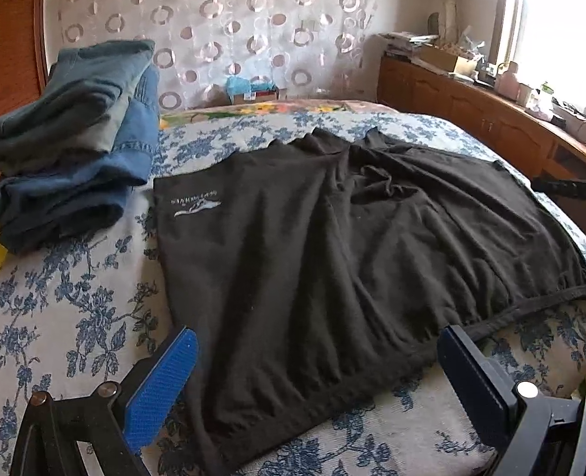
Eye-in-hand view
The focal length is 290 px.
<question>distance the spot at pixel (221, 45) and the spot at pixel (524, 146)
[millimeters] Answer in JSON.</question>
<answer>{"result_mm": 1798}</answer>
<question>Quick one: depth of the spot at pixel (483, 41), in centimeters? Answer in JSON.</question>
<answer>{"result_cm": 122.2}</answer>
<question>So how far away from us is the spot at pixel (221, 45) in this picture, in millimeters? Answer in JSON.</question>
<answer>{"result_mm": 1508}</answer>
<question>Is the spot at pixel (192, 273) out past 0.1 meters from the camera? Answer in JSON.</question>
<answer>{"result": true}</answer>
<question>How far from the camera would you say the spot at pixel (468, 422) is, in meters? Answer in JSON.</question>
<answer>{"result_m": 0.105}</answer>
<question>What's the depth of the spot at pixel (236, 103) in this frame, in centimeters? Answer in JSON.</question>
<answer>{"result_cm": 162.4}</answer>
